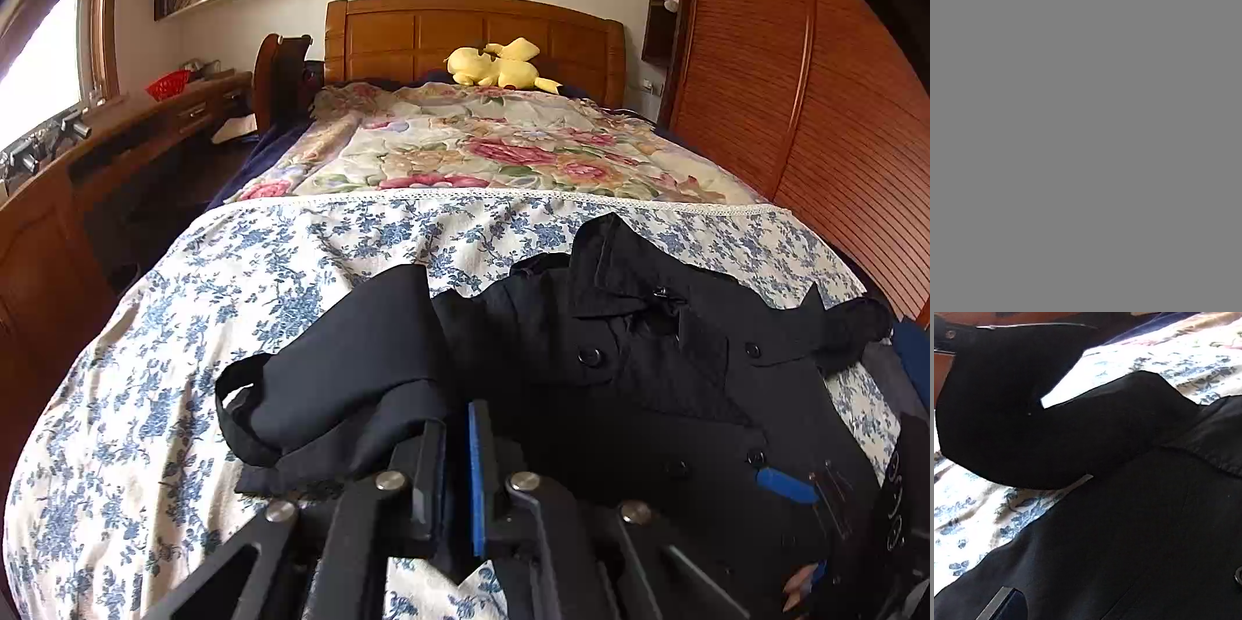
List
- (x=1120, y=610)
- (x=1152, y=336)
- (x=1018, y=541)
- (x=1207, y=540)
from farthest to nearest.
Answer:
(x=1152, y=336) → (x=1018, y=541) → (x=1207, y=540) → (x=1120, y=610)

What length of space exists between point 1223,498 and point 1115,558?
92mm

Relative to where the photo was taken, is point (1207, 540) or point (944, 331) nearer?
point (944, 331)

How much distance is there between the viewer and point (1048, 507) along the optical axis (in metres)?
0.284

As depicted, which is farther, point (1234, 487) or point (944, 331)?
point (1234, 487)

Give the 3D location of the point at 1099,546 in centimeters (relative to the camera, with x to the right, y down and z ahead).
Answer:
(0.6, 4.9, 20.7)

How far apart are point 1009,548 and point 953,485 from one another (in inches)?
6.90

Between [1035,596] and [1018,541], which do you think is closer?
[1035,596]

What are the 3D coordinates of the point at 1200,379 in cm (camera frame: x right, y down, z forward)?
(15.7, -12.7, 46.7)

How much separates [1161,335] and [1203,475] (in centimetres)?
70.1

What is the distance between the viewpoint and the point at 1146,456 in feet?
0.919

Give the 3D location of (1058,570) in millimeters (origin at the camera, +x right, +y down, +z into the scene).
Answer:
(-19, 60, 196)

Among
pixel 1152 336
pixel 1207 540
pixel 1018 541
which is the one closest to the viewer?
pixel 1207 540

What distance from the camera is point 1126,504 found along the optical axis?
0.236 meters

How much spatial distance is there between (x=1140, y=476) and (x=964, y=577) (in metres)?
0.147

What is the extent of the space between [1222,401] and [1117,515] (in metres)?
0.199

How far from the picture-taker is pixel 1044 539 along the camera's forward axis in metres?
0.221

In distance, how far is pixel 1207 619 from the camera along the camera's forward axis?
15.0 centimetres

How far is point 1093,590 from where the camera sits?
0.180 m

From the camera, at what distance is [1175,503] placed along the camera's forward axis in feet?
0.755

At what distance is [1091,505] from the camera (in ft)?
0.790

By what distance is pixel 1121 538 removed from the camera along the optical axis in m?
0.211

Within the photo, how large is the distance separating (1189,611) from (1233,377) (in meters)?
0.411
